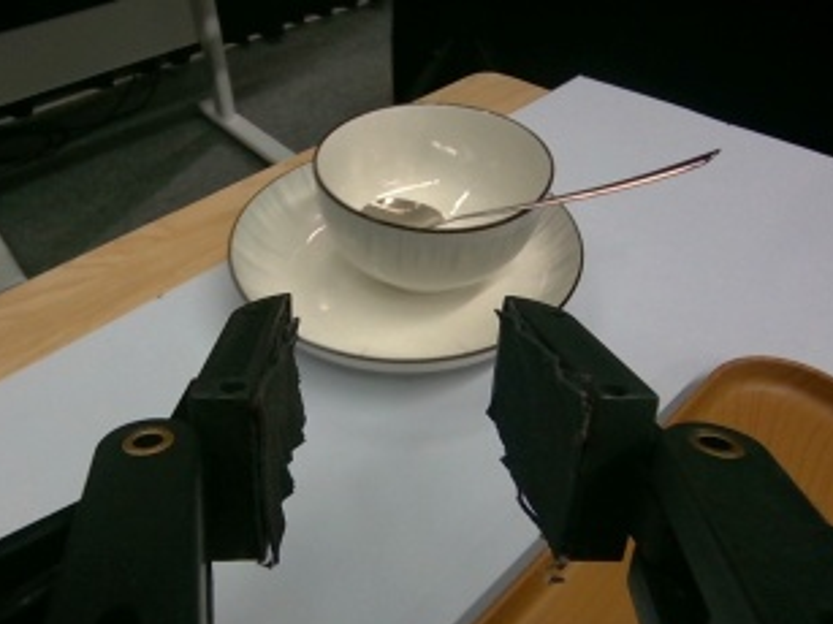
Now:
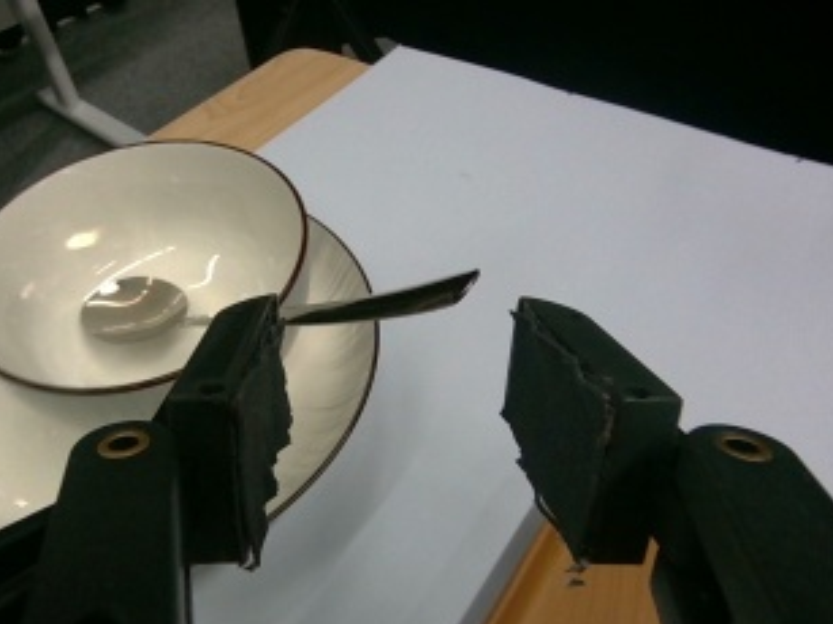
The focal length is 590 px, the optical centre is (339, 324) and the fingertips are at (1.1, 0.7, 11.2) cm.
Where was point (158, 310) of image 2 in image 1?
[422, 222]
